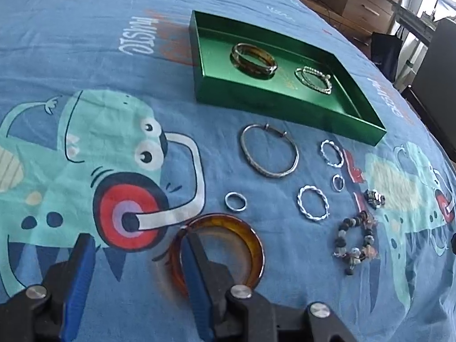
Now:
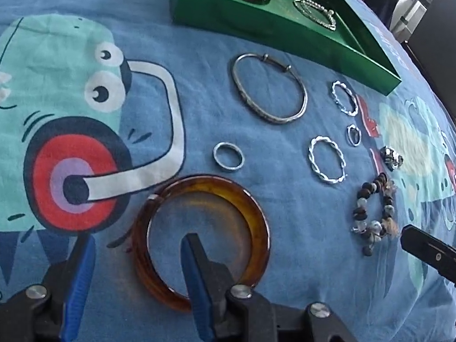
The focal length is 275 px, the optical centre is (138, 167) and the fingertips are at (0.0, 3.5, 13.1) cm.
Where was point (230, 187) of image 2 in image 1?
[237, 222]
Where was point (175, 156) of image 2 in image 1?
[198, 202]
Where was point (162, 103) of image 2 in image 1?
[189, 165]
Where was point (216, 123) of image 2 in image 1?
[227, 179]
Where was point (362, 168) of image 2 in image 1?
[344, 208]
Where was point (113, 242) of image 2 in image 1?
[156, 257]
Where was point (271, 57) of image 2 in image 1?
[271, 126]
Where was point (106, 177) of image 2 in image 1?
[151, 215]
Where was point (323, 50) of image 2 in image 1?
[316, 115]
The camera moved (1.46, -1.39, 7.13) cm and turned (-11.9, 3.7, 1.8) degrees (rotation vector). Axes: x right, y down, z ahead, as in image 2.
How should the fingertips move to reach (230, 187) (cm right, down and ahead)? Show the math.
Match in image 1: (237, 222)
Lens distortion: too large to triangulate
Depth ≈ 15.0 cm
Right of the camera ≈ 5.2 cm
Down from the camera ≈ 1.1 cm
Offset = (right, down, depth) - fingertips = (5.2, 1.1, 15.0) - (0.0, 3.5, 13.1) = (5.2, -2.4, 1.9) cm
Would the fingertips close on that exact spot? no
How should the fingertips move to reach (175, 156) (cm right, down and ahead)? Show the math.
Match in image 1: (198, 202)
Lens distortion: small
Corrected for the turn = (198, 202) rotated by (11.9, -3.7, -1.8) degrees = (180, 143)
Parallax in y = 143 - 156 = -13 px
Pixels from centre = 143 - 167 = -24 px
Depth = (focal length × move down - pixels from centre × move ahead) / parallax = (275 × (-1.39) - (-24) × 7.13) / (-13) = (-382.25 - (-171.12)) / (-13) = -211.13 / (-13) = 16.2 cm
Right of the camera = (x - centre x) × depth / focal length = (175 - 138) × 16.2 / 275 = 2.2 cm
Down from the camera = (y - centre y) × depth / focal length = (156 - 167) × 16.2 / 275 = -0.6 cm
Offset = (right, down, depth) - fingertips = (2.2, -0.6, 16.2) - (0.0, 3.5, 13.1) = (2.2, -4.1, 3.1) cm
Would the fingertips close on that exact spot? no
